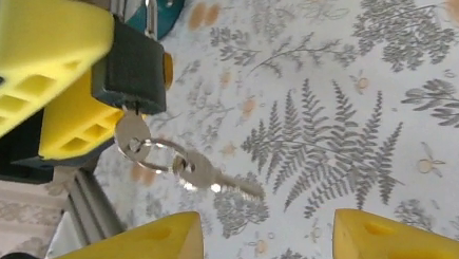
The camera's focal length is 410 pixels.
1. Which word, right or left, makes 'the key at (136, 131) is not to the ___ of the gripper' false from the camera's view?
left
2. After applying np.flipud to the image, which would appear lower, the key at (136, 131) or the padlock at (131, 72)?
the padlock
